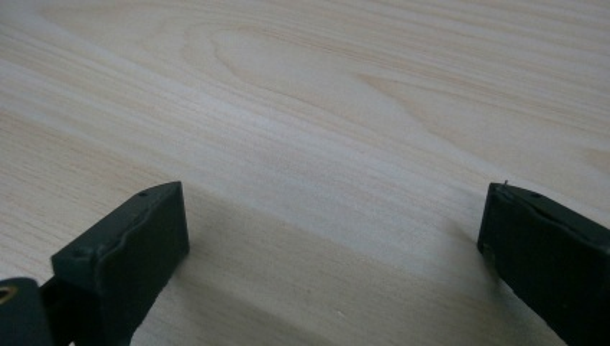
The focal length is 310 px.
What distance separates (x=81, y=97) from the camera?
128mm

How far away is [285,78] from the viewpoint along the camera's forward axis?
5.20 inches

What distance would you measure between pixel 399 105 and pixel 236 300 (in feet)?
0.30

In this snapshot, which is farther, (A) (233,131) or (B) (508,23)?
(B) (508,23)

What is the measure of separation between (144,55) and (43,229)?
8.1 cm

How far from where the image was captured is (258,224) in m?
0.10

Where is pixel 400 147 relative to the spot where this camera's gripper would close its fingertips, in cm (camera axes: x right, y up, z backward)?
(2.7, 1.6, -0.4)

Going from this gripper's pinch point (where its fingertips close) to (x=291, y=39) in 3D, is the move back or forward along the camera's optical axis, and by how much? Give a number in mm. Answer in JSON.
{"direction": "forward", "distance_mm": 31}

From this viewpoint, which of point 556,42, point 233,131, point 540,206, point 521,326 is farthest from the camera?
point 556,42

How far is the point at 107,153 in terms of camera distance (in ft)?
0.38

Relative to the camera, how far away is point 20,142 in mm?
118

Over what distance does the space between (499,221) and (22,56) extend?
0.20 m

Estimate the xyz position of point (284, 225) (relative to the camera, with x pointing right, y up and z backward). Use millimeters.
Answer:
(-7, -17, -102)

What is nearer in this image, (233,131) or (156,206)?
(156,206)

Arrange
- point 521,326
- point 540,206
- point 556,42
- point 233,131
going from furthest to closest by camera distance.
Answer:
point 556,42, point 233,131, point 521,326, point 540,206

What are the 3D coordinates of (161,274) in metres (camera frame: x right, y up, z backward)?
(-0.032, -0.023, -0.070)

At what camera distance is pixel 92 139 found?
11.9cm

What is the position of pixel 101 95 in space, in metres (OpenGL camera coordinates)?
(-0.084, 0.032, -0.128)

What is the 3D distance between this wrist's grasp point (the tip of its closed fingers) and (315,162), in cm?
1.1

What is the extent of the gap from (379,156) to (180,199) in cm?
6.9

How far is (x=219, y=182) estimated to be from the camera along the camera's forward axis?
0.11m

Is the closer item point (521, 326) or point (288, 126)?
point (521, 326)

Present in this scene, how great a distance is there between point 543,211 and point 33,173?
0.510ft

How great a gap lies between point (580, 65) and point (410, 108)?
0.266ft

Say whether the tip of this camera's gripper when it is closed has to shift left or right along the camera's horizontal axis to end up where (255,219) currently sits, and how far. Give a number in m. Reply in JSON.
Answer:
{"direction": "left", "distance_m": 0.025}

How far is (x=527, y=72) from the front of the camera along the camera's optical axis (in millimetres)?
133

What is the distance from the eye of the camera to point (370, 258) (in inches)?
3.83
